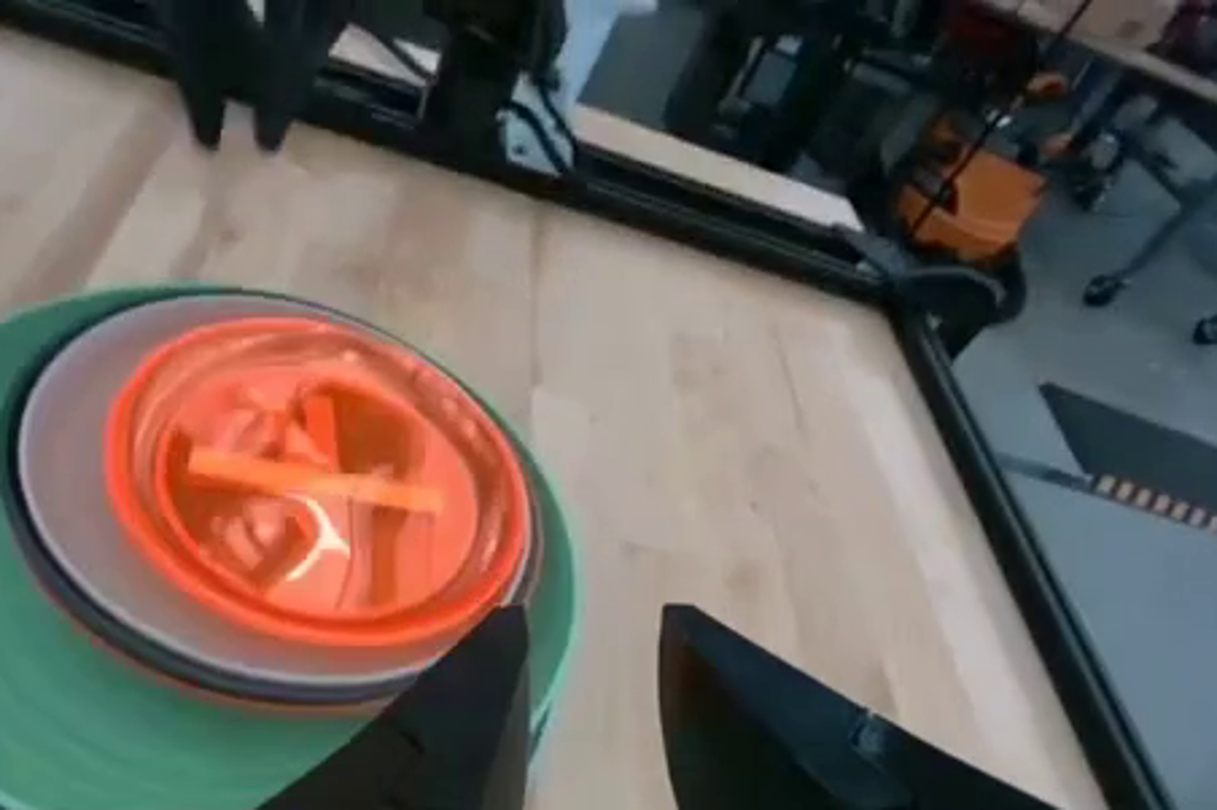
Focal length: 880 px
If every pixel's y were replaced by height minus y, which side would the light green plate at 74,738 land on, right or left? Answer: left
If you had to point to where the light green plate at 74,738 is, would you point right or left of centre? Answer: left
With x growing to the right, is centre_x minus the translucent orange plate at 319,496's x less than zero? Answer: no
